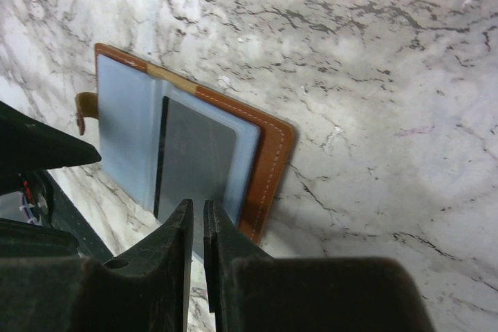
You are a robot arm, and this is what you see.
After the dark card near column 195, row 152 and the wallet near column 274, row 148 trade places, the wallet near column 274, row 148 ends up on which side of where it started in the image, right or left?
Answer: left
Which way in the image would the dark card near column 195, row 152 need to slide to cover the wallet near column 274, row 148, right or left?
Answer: right
